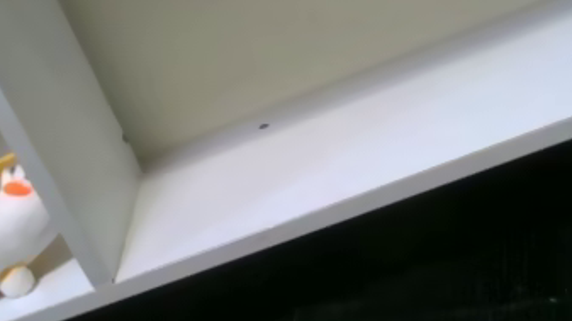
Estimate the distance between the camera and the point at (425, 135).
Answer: 35.1 centimeters.
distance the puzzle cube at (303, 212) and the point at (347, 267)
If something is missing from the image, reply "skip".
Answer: skip
